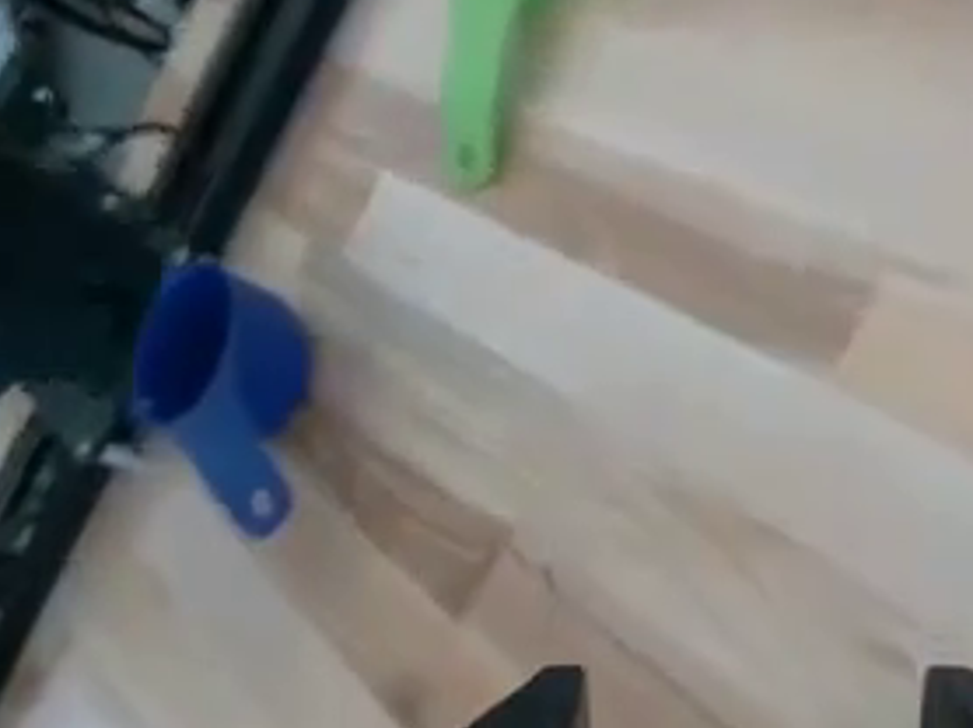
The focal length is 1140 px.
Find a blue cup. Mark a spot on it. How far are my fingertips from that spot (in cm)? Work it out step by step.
Where the fingertips would meet: pixel (762, 725), depth ≈ 10.9 cm
Blue cup: pixel (229, 372), depth ≈ 46.5 cm
Forward = object depth - fingertip depth = 46.5 - 10.9 = 35.6 cm
Right of the fingertips ≈ -18.5 cm
Down from the fingertips ≈ -8.4 cm
Total distance = √(forward² + right² + down²) = √(35.6² + (-18.5)² + (-8.4)²) = 41.0 cm
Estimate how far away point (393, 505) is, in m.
0.443
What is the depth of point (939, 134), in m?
0.332
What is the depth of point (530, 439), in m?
0.405
